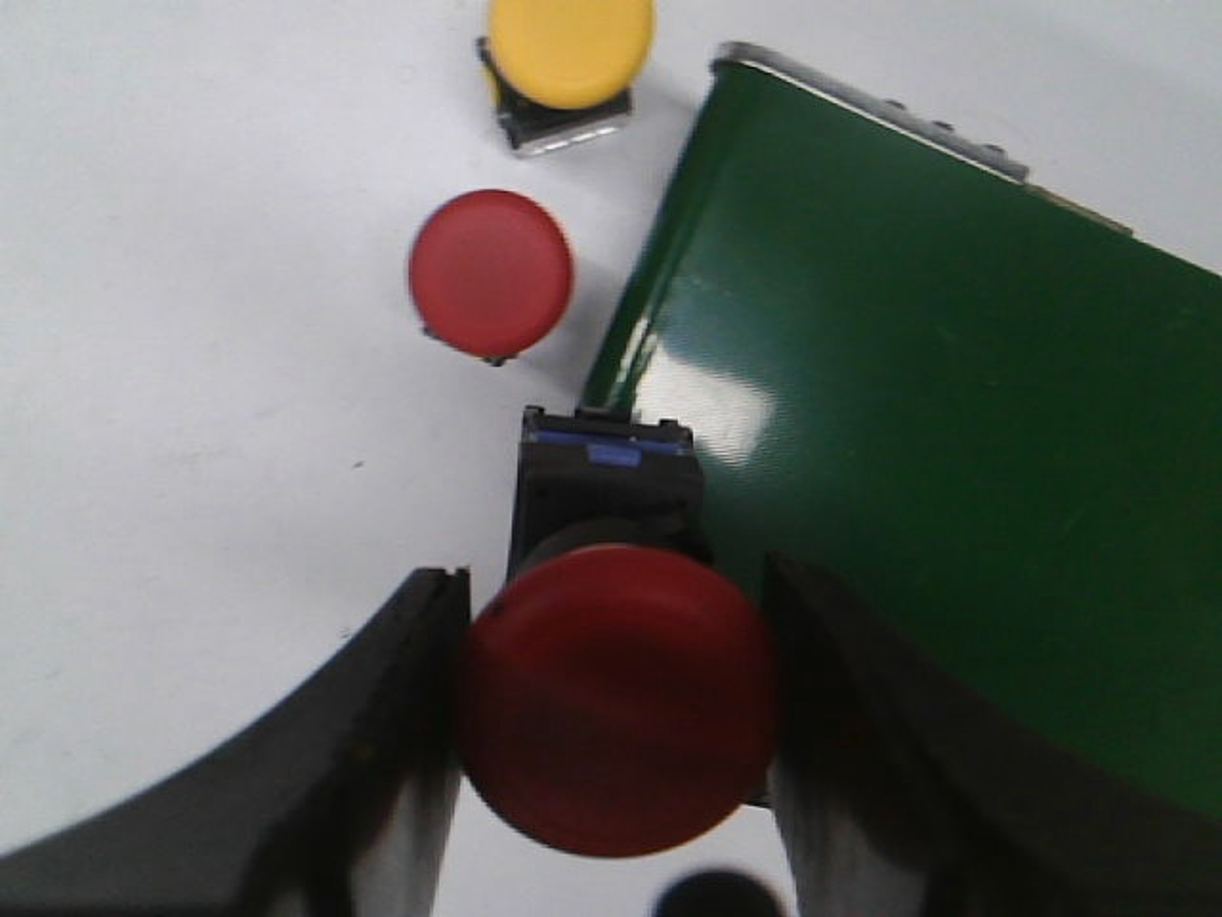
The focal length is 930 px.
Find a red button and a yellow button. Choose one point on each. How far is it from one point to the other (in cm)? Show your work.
Red button: at (489, 262), depth ≈ 21.4 cm
Yellow button: at (566, 52), depth ≈ 21.3 cm
Difference across the image ≈ 5.0 cm
Depth difference = 21.4 - 21.3 = 0.1 cm
Distance = sqrt(difference across the image^2 + depth difference^2) = sqrt(5.0^2 + 0.1^2) = 5.0 cm
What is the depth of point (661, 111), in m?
0.287
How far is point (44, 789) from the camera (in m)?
0.291
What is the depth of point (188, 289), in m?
0.282
